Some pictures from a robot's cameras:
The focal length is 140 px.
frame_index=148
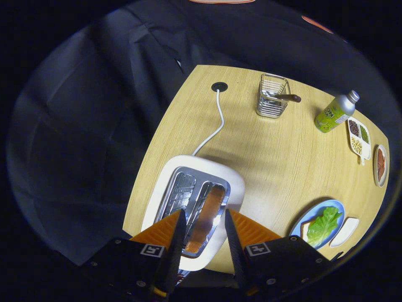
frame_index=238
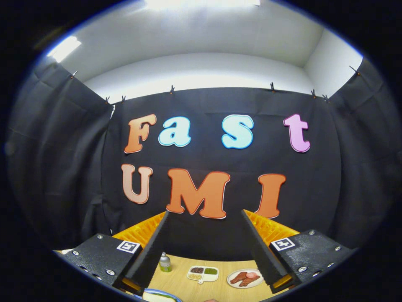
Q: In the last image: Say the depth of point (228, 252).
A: 611 mm
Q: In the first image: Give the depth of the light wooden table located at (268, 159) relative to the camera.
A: 339 mm
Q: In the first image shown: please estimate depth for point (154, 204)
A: 203 mm
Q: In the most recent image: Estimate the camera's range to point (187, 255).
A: 662 mm
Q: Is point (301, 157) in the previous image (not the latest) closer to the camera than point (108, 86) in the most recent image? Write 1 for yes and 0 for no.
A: 1
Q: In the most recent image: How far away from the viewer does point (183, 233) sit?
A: 715 mm
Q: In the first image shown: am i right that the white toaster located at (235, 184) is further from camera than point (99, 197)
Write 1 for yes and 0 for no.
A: 0
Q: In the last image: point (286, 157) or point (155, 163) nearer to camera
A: point (286, 157)
